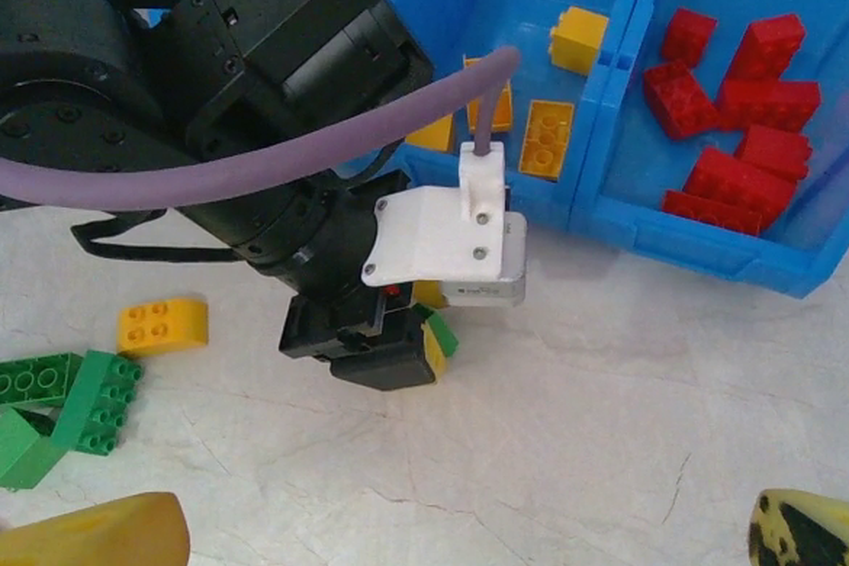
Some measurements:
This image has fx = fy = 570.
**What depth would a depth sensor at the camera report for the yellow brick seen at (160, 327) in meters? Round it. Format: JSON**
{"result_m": 0.38}

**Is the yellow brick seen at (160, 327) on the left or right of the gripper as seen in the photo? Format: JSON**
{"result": "left"}

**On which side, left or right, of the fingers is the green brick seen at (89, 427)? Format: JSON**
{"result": "left"}

